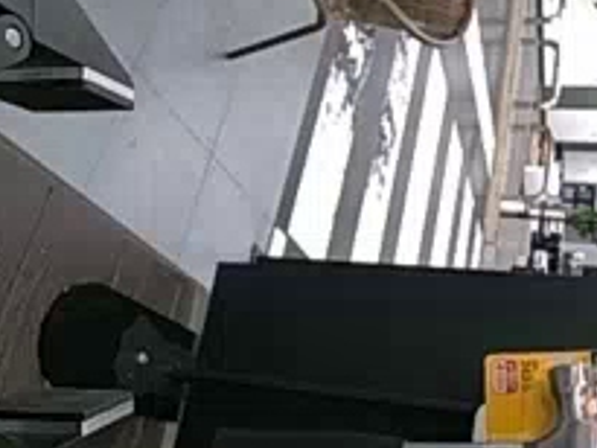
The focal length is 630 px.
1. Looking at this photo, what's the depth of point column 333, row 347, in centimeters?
49.5 centimeters
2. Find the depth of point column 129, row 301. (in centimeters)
48.1 centimeters
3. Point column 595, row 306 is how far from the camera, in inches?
17.2 inches
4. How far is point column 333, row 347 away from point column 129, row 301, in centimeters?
15.5 centimeters
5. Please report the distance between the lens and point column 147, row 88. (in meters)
1.702 meters
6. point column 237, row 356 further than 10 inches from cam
yes
